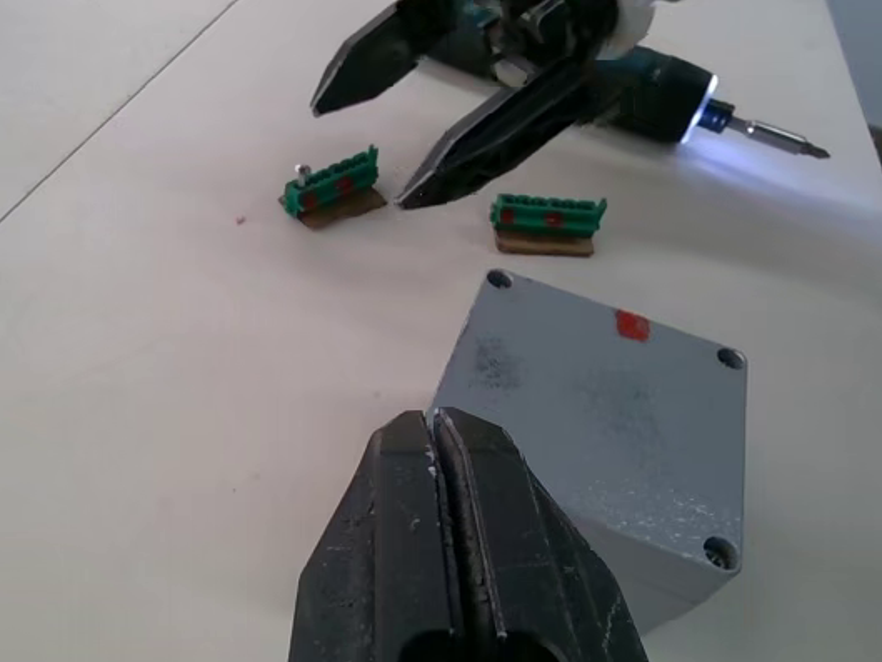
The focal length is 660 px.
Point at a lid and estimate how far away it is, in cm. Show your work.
Pixel: (592, 382)
Opposite edges: (451, 360), (742, 466)
Apparent span = sqrt((742 - 451)**2 + (466 - 360)**2) = 310 px
True span ~ 7.1 cm
Depth = focal length * true span / apparent span = 660 * 7.1 / 310 = 15.1 cm
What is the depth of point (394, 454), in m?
0.076
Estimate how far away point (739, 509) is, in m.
0.141
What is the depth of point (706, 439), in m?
0.152
